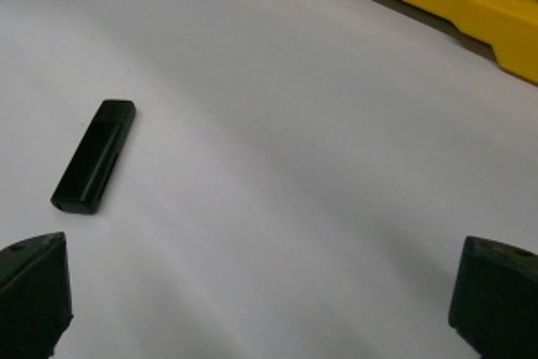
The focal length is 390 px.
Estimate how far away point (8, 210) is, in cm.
16.6
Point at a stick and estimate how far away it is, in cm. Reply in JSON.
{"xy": [92, 157], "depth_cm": 16.5}
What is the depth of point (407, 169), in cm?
15.5
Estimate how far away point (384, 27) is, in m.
0.204
